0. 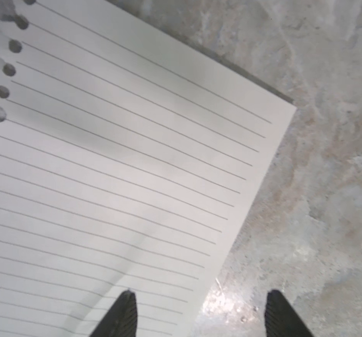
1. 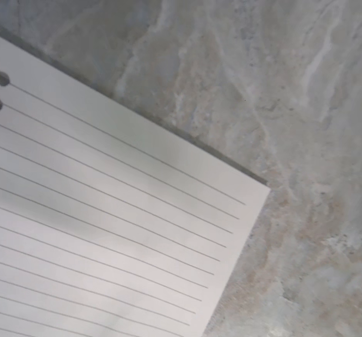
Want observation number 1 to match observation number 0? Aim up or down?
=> down
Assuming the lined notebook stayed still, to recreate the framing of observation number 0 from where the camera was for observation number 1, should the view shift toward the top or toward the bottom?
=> toward the bottom
